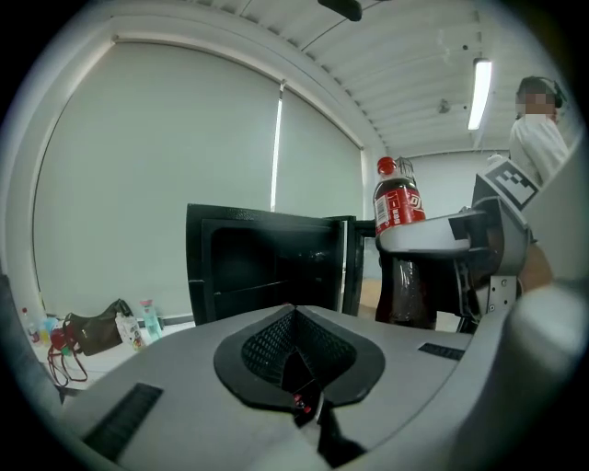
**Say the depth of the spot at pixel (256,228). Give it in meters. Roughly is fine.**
approx. 0.24 m

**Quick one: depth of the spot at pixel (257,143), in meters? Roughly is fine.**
approx. 0.97 m

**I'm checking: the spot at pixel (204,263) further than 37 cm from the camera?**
no

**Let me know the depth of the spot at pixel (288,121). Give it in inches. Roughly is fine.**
approx. 45 in

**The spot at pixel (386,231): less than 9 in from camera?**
yes

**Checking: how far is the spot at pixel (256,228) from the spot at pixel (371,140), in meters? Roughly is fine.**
approx. 2.92 m

